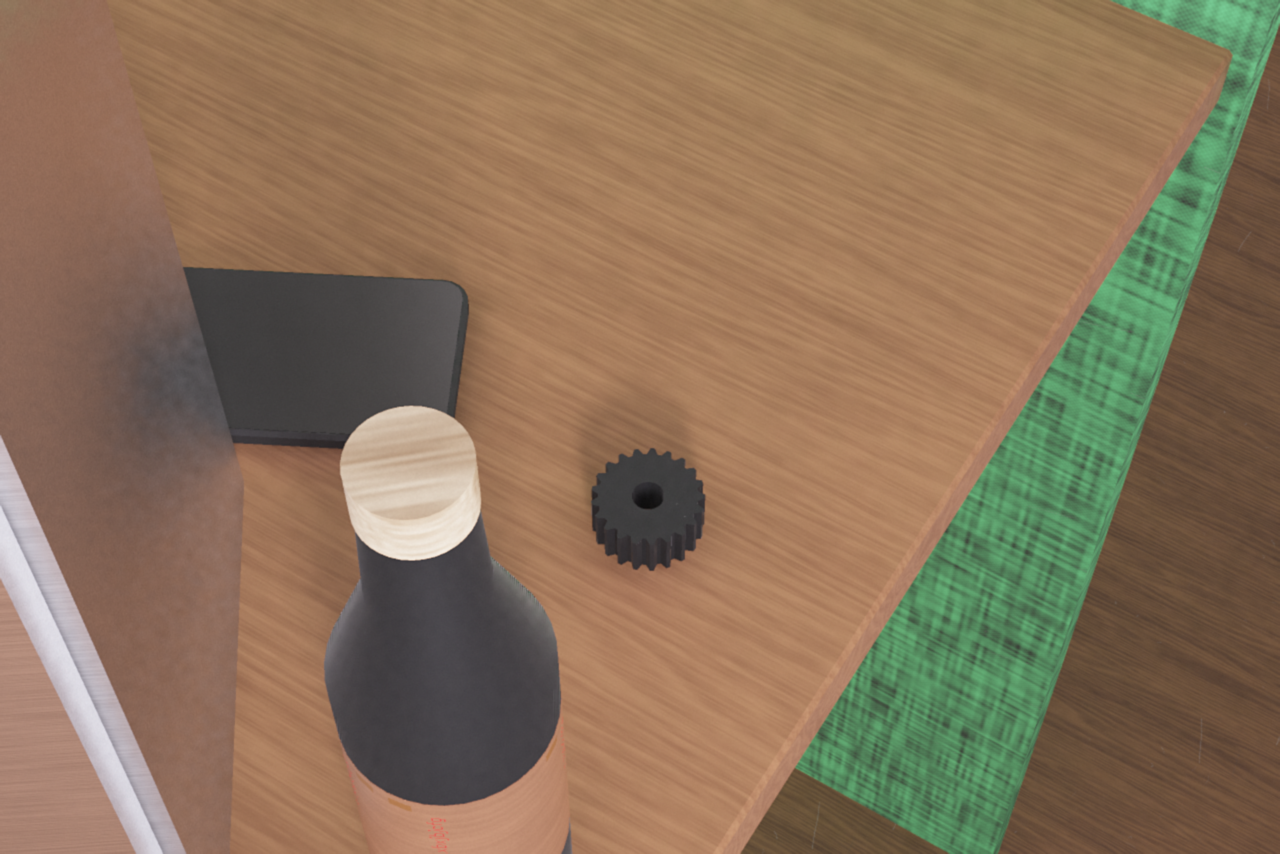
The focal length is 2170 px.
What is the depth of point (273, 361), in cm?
76.9
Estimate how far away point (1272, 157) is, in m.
1.920
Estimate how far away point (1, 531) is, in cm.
44.8
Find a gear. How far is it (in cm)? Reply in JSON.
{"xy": [654, 493], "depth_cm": 73.5}
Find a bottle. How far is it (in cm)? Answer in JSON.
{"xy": [441, 658], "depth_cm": 51.8}
